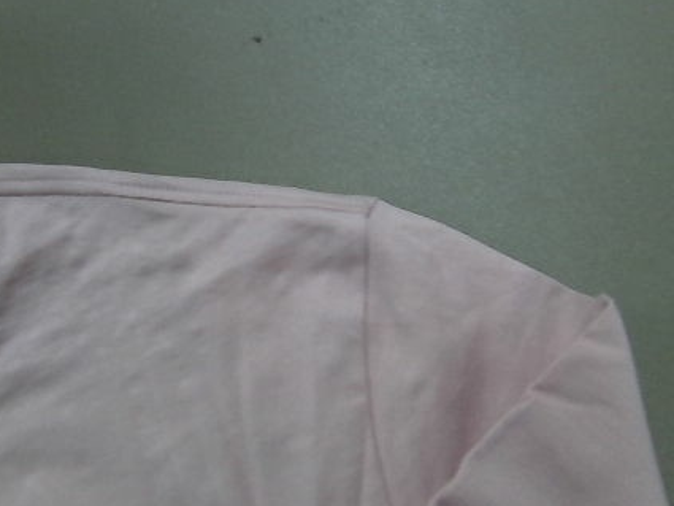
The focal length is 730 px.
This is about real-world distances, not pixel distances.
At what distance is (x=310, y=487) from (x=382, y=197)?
0.300 feet

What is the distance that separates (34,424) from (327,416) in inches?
3.48

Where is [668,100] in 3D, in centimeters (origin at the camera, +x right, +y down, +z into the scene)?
(10.6, -4.9, 23.8)

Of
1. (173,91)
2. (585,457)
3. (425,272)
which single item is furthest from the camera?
(173,91)

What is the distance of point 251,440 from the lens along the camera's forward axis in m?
0.213

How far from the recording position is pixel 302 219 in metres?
0.232

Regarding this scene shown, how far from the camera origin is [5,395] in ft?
0.727

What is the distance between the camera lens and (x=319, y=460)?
0.686ft

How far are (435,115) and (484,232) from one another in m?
0.043

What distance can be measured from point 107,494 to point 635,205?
0.591 feet

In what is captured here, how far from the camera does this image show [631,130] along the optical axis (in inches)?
9.26

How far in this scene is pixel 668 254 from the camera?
0.729ft

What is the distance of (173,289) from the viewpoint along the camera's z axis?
0.750ft

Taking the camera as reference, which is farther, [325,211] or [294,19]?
[294,19]

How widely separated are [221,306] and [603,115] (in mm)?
136

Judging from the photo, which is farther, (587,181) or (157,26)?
(157,26)

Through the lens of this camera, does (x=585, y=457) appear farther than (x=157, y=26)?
No

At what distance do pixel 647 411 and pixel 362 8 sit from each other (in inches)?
6.28

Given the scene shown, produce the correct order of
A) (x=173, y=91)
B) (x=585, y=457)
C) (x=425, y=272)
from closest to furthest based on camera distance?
(x=585, y=457) < (x=425, y=272) < (x=173, y=91)

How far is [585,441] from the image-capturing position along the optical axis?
189 mm

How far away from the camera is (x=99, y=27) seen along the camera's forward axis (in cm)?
26.2

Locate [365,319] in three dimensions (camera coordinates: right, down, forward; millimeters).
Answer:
(9, 20, 221)

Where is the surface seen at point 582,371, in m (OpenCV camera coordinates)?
(0.065, 0.031, 0.195)
